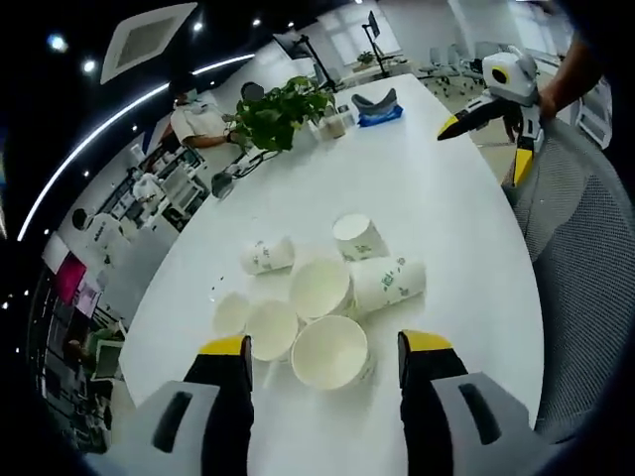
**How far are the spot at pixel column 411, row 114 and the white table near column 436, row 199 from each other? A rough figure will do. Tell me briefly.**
approx 20 inches

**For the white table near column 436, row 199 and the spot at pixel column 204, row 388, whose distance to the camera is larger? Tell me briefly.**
Looks like the white table near column 436, row 199.

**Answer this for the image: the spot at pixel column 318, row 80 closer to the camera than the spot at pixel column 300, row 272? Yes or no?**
No

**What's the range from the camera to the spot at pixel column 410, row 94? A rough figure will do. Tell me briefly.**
About 32 inches from the camera.

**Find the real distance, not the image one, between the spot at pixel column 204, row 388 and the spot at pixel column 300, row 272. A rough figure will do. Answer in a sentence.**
The distance is about 8 inches.

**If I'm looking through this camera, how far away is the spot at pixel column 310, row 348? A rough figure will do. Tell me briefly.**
Approximately 7 inches.

